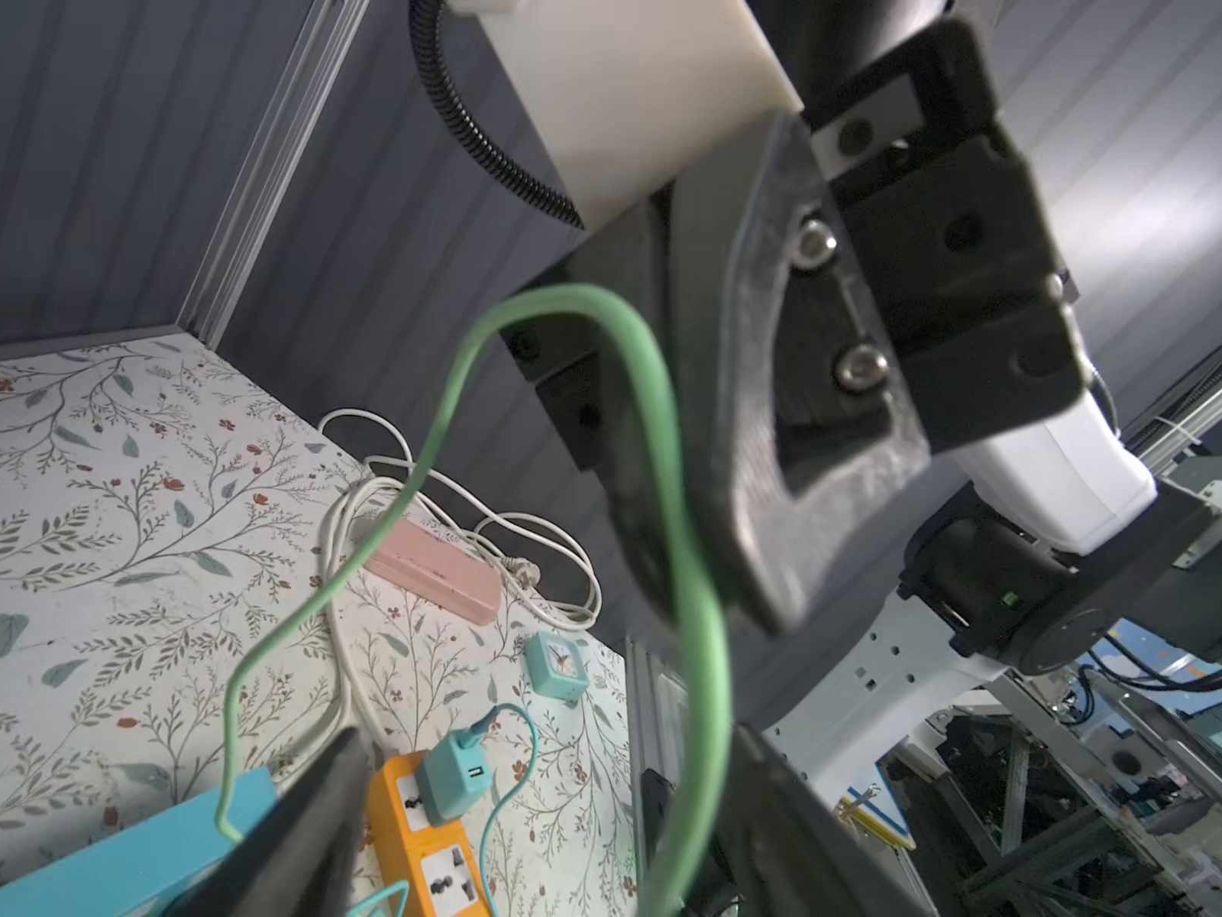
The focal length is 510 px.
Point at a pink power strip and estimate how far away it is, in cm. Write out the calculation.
Location: (416, 562)
Endpoints: (426, 599), (454, 546)
Size in pixels = √((454 − 426)² + (599 − 546)²) = 60 px
Physical size ≈ 6.5 cm
Distance = focal length × physical size / size in pixels = 510 × 6.5 / 60 = 55.2 cm
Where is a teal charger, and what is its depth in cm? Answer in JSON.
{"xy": [554, 657], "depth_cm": 58.0}
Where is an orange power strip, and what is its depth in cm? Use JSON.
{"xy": [401, 842], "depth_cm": 7.5}
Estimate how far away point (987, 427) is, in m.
0.09
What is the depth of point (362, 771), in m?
0.09
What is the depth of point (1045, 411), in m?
0.09
